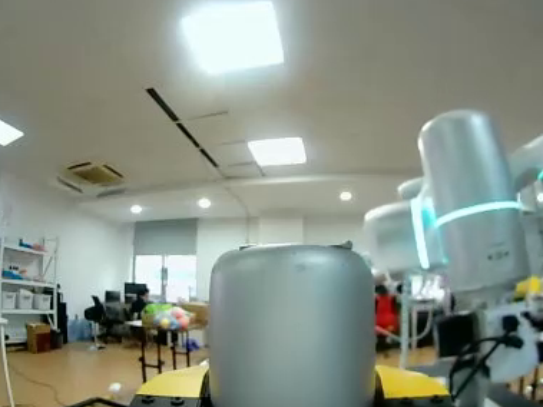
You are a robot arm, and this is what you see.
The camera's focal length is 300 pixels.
Query: please estimate depth for the spot at x=202, y=308
Result: Roughly 2.66 m
Query: camera distance: the spot at x=492, y=275 less than the spot at x=50, y=214? Return a boolean.
Result: True
Query: Report the depth value at the spot at x=380, y=171.
Result: Roughly 3.99 m
Query: Let me know how far beyond the spot at x=431, y=175 the spot at x=47, y=227 sits along the viewing direction.
Result: Roughly 3.68 m
Query: From the viewpoint of this shot, is the spot at x=149, y=109 under 6 m away? Return a boolean.
Result: True
Query: distance from the spot at x=492, y=275 to the spot at x=380, y=171?
Result: Roughly 4.02 m
